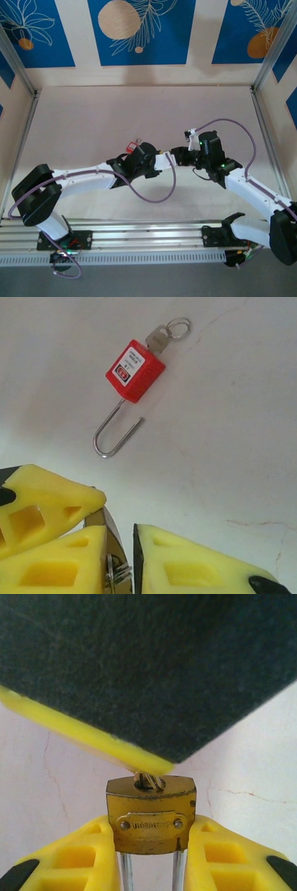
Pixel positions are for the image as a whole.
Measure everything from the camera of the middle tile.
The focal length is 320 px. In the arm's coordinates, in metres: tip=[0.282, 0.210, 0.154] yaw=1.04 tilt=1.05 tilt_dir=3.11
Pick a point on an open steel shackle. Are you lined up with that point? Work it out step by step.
Open steel shackle: pixel (98, 438)
Going straight down, the gripper lands at: (271, 552)
Error right in the image ≈ -0.149 m
Error up in the image ≈ 0.109 m
Image right, in the arm's axes = (cos(yaw), sin(yaw)) = (cos(1.04), sin(1.04)) = (0.506, 0.862)
Image up, in the arm's axes = (-sin(yaw), cos(yaw)) = (-0.862, 0.506)
Move = error right · image right + error up · image up = -0.149 · (0.506, 0.862) + 0.109 · (-0.862, 0.506) = (-0.169, -0.073) m
Target = tip + move = (0.282, 0.210) + (-0.169, -0.073) = (0.113, 0.137) m
Length of the move = √((-0.169)² + (-0.073)²) = 0.184 m
Lined up (within 0.02 m)? 0.184 ≥ 0.02, so no
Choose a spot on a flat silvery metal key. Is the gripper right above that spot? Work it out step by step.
Flat silvery metal key: pixel (158, 340)
Going straight down, the gripper lands at: (271, 552)
Error right in the image ≈ -0.063 m
Error up in the image ≈ 0.179 m
Image right, in the arm's axes = (cos(yaw), sin(yaw)) = (cos(1.04), sin(1.04)) = (0.506, 0.862)
Image up, in the arm's axes = (-sin(yaw), cos(yaw)) = (-0.862, 0.506)
Move = error right · image right + error up · image up = -0.063 · (0.506, 0.862) + 0.179 · (-0.862, 0.506) = (-0.186, 0.036) m
Target = tip + move = (0.282, 0.210) + (-0.186, 0.036) = (0.096, 0.246) m
Length of the move = √((-0.186)² + 0.036²) = 0.189 m
Lined up (within 0.02 m)? 0.189 ≥ 0.02, so no
